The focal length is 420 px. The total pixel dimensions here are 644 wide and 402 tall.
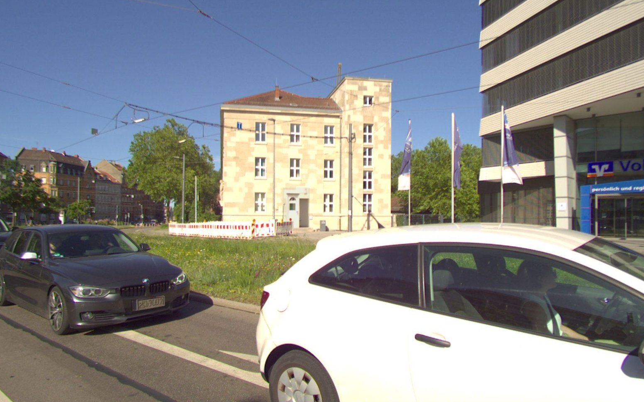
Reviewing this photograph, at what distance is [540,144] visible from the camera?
107ft

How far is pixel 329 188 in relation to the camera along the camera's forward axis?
143 feet

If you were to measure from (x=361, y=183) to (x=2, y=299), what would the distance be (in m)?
37.6

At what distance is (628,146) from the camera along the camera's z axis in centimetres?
2916

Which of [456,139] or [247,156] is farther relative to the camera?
[247,156]

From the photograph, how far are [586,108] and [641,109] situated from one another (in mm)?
3822

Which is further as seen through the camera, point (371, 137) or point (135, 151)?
point (135, 151)

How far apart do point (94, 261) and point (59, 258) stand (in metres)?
0.85

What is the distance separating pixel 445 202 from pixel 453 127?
42495 mm

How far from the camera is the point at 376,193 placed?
43.2 metres

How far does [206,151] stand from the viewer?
68.7 m

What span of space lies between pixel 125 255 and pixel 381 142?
39024 mm

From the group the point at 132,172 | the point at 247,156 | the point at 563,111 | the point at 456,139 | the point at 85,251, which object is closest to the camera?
the point at 85,251

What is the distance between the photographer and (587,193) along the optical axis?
92.6ft

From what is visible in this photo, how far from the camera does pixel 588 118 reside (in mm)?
30622

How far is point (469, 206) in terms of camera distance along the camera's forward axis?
213 feet

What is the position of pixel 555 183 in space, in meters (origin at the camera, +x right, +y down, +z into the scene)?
(17.33, -1.24, 32.37)

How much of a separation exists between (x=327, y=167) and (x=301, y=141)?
12.3 ft

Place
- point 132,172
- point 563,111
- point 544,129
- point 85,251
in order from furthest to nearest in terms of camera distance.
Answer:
1. point 132,172
2. point 544,129
3. point 563,111
4. point 85,251

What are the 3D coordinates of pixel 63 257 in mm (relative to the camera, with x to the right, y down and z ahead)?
(-4329, 909, 6636)

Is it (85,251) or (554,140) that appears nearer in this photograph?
(85,251)

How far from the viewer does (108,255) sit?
612 cm

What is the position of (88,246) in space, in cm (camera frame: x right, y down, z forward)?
(-420, 79, 719)
